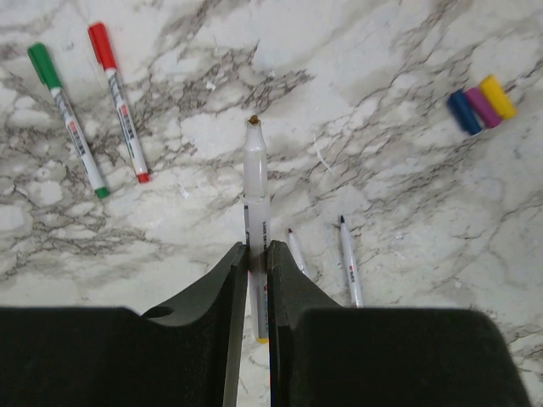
> Would you say the spot at pixel (30, 141) lies more than 20 cm from where the camera is? (Y/N)
Y
> The spot at pixel (197, 40) — depth? Reply in plain English.
29.1 cm from the camera.
> Which object has the greater depth, the spot at pixel (321, 91) or the spot at pixel (305, 298)? Reply in plain English.
The spot at pixel (321, 91) lies farther out.
> Find the distance between the spot at pixel (197, 40) and the spot at pixel (434, 111). Reply in plain English.
I get 22.2 cm.
